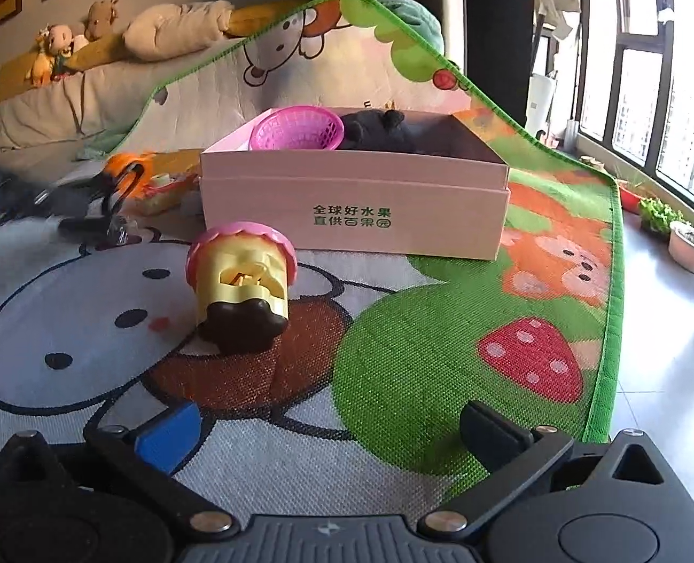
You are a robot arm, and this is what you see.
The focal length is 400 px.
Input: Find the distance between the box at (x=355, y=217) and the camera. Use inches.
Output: It's roughly 9.8 inches from the lens.
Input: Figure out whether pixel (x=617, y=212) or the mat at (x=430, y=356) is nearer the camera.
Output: The mat at (x=430, y=356) is closest.
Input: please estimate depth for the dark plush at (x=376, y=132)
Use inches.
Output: Roughly 13.5 inches from the viewpoint.
